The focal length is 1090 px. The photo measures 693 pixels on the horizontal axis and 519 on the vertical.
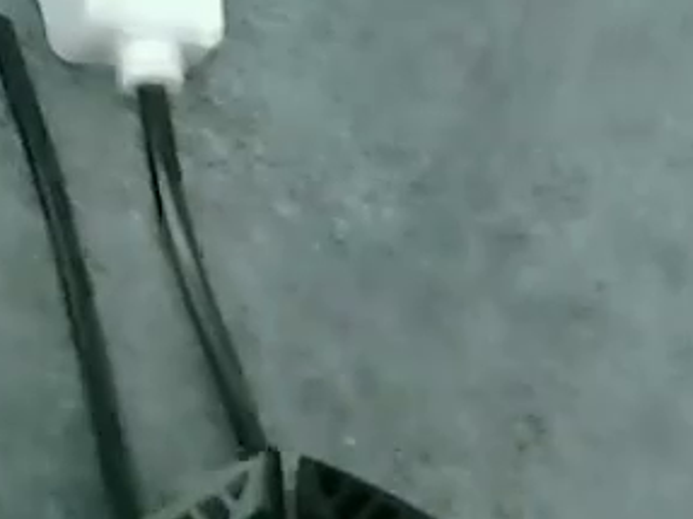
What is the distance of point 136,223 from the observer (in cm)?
19.3

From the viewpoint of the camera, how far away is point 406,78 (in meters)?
0.26

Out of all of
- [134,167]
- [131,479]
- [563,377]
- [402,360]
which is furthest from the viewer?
[563,377]

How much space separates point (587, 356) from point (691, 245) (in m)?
0.07

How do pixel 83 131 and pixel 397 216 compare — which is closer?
pixel 83 131

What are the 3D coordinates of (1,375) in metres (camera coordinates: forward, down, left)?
(0.168, 0.018, 0.053)

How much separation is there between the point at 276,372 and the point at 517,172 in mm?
100

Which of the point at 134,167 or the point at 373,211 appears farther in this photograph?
the point at 373,211

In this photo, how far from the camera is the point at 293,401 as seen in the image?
0.661ft

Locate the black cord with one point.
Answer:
[189,261]

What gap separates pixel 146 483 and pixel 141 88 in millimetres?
67

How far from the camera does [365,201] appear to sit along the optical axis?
0.23 m

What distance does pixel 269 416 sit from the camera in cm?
19.7

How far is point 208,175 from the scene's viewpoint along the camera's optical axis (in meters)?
0.21

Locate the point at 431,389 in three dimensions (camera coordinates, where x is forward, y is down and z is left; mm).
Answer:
(226, 27, -18)

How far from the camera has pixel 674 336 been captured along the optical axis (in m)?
0.29

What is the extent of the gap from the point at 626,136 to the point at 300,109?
0.12m

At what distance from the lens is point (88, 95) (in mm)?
195
